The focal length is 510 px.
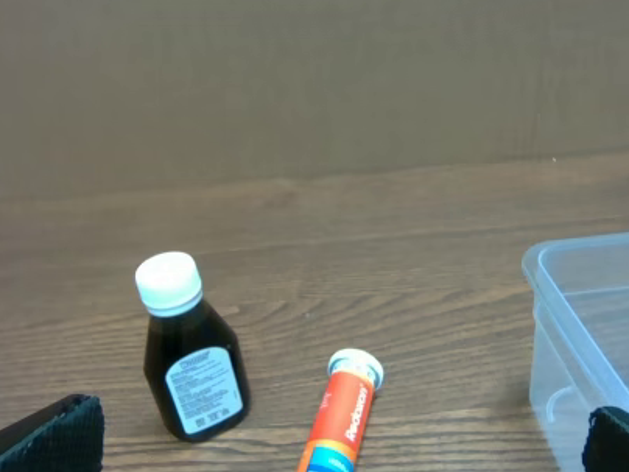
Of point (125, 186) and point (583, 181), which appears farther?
point (125, 186)

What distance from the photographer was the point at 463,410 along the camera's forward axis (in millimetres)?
292

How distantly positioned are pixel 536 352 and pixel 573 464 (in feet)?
0.19

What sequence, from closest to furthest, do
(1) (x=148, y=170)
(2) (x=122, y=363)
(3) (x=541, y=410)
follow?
(3) (x=541, y=410)
(2) (x=122, y=363)
(1) (x=148, y=170)

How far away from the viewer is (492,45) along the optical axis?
0.54 meters

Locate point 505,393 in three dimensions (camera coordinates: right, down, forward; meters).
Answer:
(0.116, 0.096, 0.299)

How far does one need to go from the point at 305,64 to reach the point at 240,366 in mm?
367

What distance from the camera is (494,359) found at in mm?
324

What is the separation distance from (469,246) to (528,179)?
16.2 cm

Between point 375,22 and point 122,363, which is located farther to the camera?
point 375,22

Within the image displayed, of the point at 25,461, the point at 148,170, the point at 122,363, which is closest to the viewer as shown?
the point at 25,461

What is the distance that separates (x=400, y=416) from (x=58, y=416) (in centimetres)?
24.2

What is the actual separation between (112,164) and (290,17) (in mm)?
273

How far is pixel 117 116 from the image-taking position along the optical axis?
588 millimetres

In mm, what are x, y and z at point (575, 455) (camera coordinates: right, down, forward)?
(128, 107, 236)

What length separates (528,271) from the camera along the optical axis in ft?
0.81

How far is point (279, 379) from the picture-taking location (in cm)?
33.2

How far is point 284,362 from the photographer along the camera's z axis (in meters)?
0.35

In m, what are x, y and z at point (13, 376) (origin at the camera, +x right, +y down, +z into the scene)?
(-0.213, 0.100, 0.366)

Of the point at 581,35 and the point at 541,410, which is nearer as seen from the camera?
the point at 541,410

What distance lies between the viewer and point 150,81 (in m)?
0.57

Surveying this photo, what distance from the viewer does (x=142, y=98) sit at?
0.58m

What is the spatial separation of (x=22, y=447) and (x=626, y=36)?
63.7 centimetres
